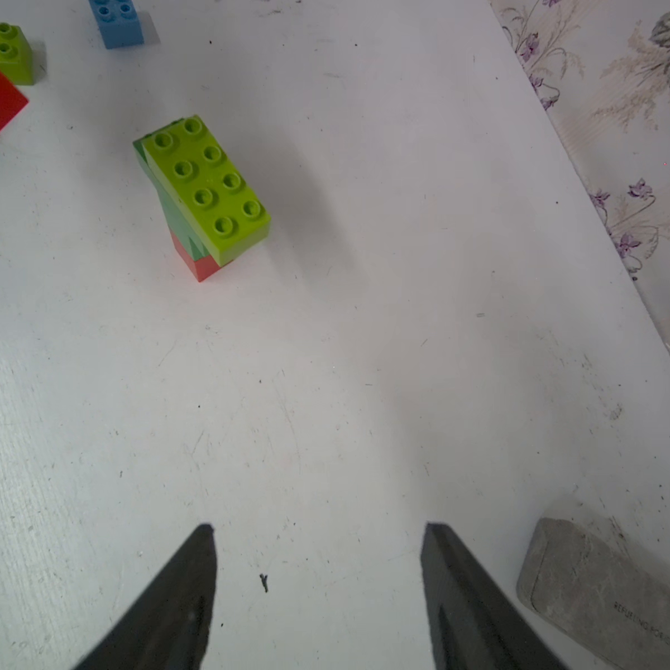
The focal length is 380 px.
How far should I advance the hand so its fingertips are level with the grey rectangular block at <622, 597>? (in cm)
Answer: Approx. 10.7 centimeters.
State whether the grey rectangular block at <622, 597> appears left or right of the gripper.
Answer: Right.
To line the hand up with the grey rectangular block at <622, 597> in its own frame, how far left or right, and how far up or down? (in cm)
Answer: Right by 22.7 centimeters / down by 20.2 centimeters.
